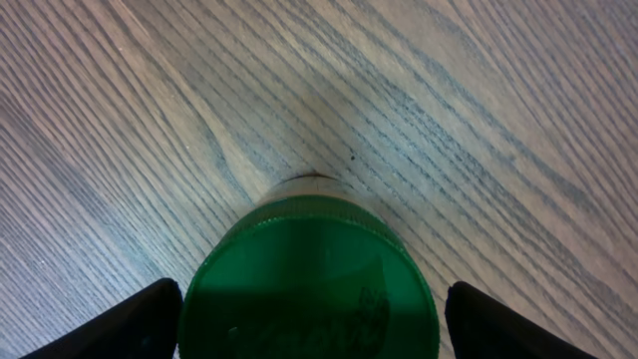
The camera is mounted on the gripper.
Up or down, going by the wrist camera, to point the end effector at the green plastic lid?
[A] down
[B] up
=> B
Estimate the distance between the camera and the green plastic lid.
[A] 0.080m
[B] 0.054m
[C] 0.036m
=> A
